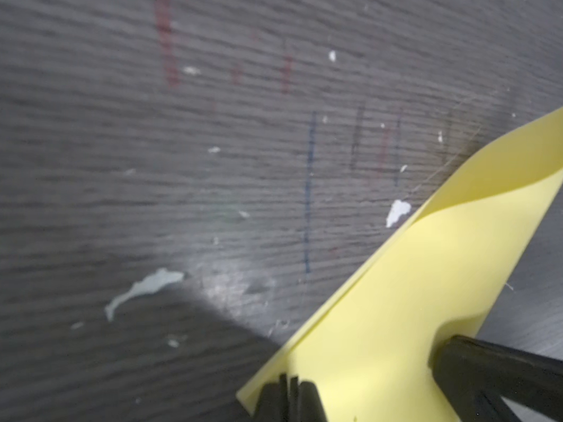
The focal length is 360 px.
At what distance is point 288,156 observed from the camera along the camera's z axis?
0.280ft

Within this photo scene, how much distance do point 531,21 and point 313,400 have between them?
0.14 meters

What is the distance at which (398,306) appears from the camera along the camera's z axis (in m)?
0.12

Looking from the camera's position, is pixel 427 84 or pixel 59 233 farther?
pixel 427 84

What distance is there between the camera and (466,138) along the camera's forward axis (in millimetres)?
121

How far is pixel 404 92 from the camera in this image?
0.332ft

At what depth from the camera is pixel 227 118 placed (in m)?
0.07

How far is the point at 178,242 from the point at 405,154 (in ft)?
0.23

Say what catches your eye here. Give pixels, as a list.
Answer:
- paper (424, 284)

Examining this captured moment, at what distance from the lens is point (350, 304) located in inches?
4.17

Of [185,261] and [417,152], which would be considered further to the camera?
[417,152]

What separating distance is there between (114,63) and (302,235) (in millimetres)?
56

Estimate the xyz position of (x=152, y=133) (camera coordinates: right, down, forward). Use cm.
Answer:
(-2.5, -1.4, 6.8)

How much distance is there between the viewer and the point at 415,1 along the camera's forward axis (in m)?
0.10

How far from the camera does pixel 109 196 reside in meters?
0.07

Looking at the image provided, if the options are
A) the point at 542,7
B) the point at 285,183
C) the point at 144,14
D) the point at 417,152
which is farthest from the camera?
the point at 542,7

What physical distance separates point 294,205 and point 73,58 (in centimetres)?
5.4

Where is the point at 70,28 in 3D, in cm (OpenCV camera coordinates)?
(-3.5, -2.8, 5.7)
